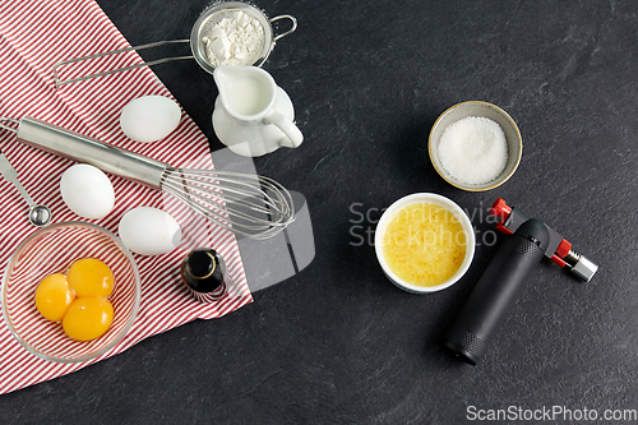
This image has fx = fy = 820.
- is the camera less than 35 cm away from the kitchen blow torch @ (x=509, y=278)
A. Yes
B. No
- B
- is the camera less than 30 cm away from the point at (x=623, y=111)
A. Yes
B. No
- B
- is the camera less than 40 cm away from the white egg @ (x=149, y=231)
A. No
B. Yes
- A
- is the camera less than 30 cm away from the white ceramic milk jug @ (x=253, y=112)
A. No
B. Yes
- A
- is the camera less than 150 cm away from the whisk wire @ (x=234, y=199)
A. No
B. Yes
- B
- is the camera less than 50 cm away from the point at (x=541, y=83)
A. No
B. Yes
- A
